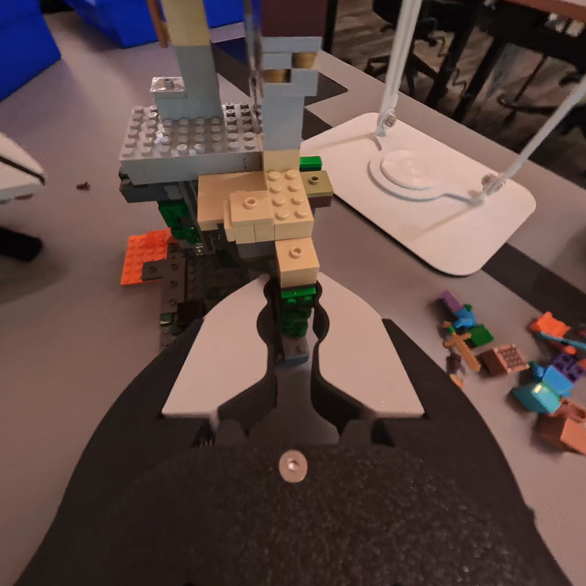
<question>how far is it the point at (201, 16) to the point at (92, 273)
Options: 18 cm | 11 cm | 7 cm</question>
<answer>18 cm</answer>
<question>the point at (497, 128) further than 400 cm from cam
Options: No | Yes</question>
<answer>No</answer>
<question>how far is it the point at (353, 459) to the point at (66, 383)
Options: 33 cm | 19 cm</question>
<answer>19 cm</answer>
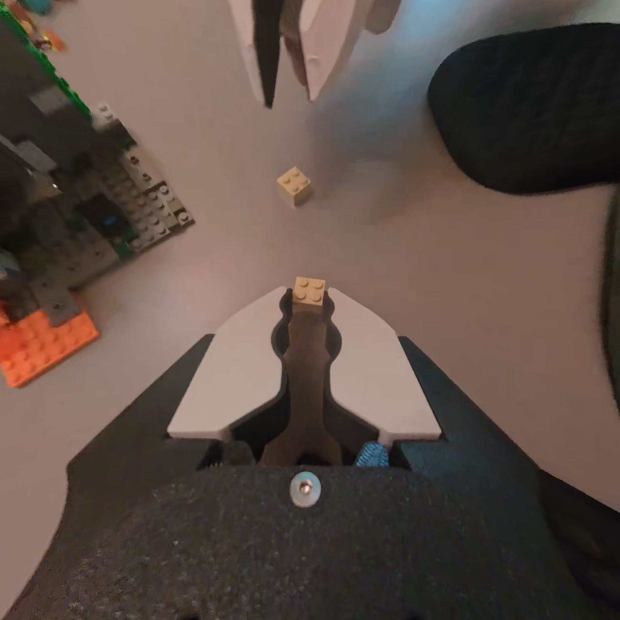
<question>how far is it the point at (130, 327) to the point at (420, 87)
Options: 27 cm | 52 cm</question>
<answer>27 cm</answer>
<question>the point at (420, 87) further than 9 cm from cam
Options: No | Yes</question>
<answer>Yes</answer>
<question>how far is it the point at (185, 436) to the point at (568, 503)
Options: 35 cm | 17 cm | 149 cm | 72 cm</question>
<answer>17 cm</answer>
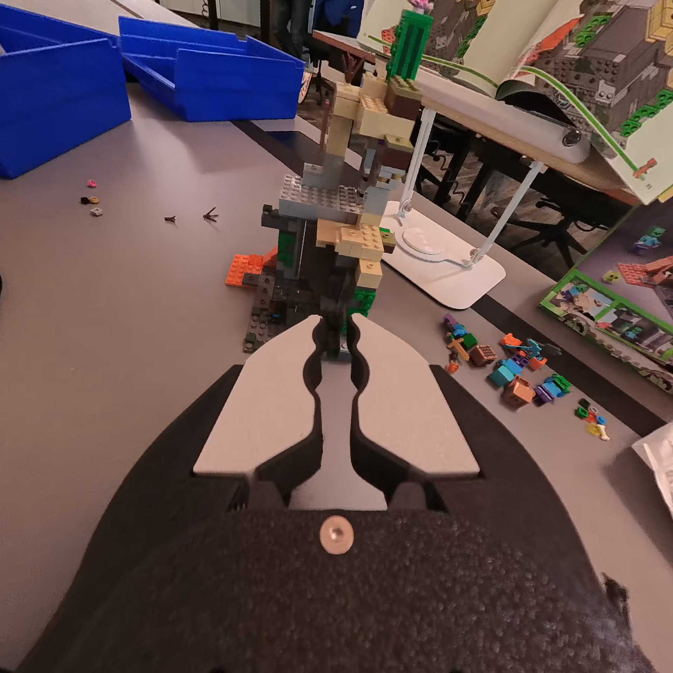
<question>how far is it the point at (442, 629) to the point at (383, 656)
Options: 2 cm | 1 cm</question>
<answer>1 cm</answer>
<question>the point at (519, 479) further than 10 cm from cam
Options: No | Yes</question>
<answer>No</answer>
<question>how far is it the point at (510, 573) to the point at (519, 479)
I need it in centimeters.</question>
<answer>2 cm</answer>
